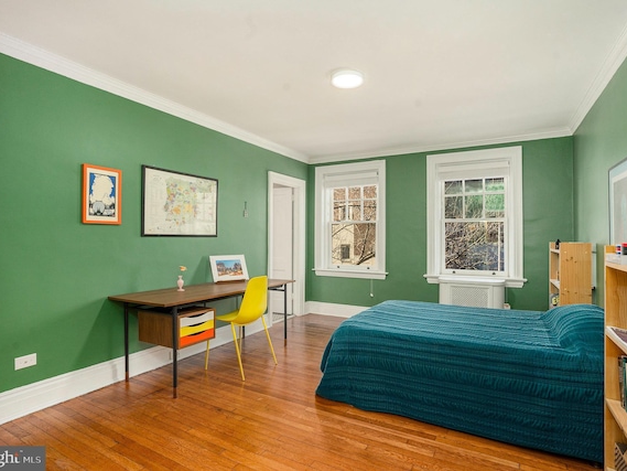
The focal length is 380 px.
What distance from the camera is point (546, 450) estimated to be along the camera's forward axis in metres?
2.27

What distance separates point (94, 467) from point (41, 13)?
271cm

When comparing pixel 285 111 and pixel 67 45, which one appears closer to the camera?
pixel 67 45

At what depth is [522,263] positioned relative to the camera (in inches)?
189

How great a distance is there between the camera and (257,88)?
3463mm

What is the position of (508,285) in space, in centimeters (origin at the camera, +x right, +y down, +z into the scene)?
(249, 63, 484)

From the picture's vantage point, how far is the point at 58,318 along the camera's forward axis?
302 cm

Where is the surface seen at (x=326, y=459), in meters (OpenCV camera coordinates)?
(0.08, 1.30, 2.24)

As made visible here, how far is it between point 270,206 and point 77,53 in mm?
2860

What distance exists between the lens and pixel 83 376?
316 centimetres

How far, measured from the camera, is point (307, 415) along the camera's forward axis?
277 centimetres

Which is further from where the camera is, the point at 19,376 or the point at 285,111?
the point at 285,111

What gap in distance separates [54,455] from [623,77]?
4448 millimetres

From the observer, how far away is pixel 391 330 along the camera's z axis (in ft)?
9.36

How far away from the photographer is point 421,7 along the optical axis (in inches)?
88.1

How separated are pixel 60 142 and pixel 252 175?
2.33 m

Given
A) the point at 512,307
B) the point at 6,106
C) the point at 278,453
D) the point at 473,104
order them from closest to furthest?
1. the point at 278,453
2. the point at 6,106
3. the point at 473,104
4. the point at 512,307

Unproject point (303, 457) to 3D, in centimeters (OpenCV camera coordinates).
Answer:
(-6, 130, 226)

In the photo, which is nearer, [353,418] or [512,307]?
[353,418]

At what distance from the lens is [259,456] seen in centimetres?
227

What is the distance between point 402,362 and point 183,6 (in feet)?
8.80

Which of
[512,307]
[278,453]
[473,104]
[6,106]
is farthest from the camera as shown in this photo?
[512,307]

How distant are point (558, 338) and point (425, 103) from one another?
2388mm
